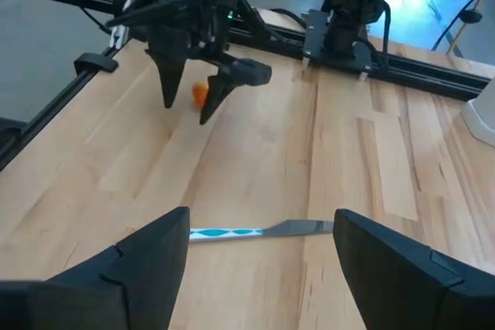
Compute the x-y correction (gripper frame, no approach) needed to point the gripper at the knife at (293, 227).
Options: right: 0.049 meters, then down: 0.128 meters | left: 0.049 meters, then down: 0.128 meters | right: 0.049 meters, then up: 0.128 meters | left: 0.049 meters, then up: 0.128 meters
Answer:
right: 0.049 meters, then down: 0.128 meters
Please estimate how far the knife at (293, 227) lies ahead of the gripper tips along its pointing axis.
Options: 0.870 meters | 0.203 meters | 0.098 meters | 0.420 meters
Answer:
0.203 meters
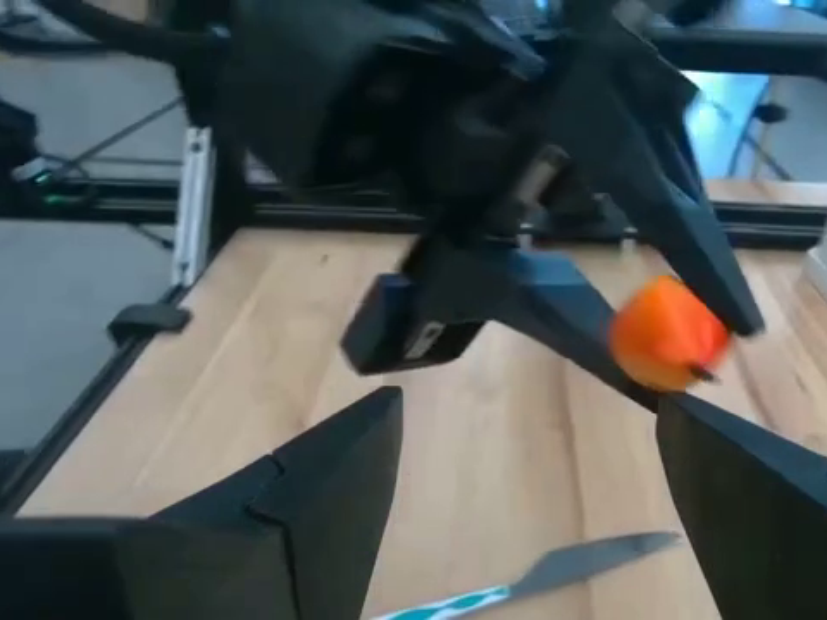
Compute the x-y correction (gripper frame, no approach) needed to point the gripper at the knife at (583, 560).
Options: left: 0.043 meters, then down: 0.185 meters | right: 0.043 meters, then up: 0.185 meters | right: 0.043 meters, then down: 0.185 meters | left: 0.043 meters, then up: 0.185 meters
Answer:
right: 0.043 meters, then down: 0.185 meters
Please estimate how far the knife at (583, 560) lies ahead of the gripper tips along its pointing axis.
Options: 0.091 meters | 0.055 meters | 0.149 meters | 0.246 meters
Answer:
0.149 meters
